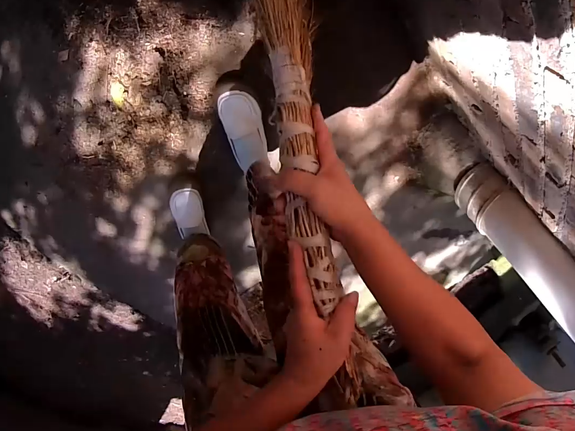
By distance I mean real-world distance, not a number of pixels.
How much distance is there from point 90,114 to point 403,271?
2.458 ft

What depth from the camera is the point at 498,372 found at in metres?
0.26

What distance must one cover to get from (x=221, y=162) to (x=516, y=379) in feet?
2.50

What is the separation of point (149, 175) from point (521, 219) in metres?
0.91

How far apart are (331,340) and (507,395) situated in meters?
0.18

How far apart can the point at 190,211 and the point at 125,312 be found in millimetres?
770

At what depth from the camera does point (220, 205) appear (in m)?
0.93

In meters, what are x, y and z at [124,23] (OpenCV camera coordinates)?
(-0.364, -0.364, 0.547)

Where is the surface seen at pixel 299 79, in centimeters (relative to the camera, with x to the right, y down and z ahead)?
(0.9, -15.9, 37.2)

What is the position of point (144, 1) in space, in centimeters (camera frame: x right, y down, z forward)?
(-31.8, -39.9, 52.5)

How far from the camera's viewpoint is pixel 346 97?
76.1 cm

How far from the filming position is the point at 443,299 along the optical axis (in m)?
0.31

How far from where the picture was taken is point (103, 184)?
79.4cm

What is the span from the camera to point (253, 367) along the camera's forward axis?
0.51 meters

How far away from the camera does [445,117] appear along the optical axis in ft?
2.60

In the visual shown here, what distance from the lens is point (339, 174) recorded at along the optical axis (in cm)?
35.4

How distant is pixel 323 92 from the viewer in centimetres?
75.1
